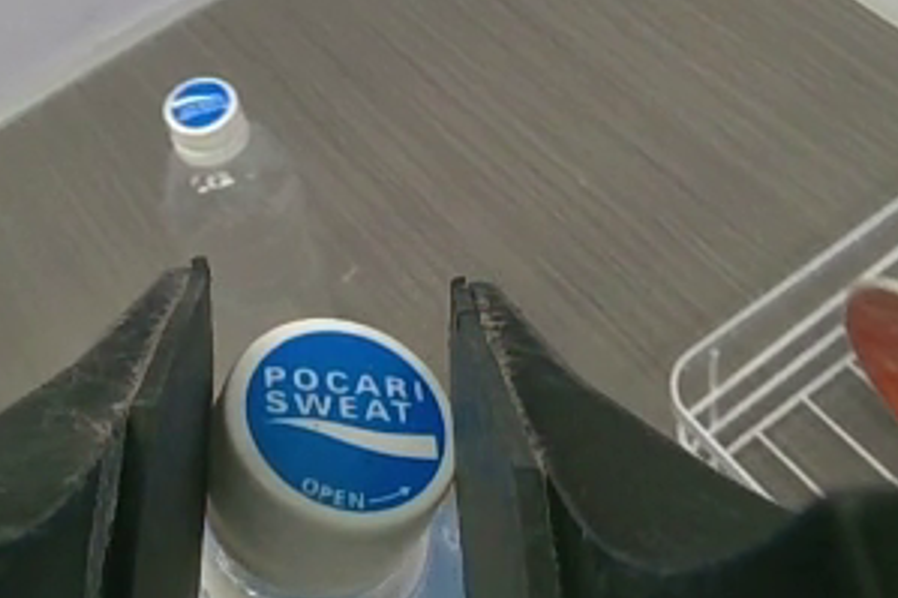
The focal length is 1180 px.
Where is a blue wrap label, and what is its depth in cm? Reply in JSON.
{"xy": [343, 416], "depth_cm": 13.8}
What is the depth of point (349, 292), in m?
0.66
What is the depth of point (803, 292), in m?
0.62
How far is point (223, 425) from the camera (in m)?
0.13
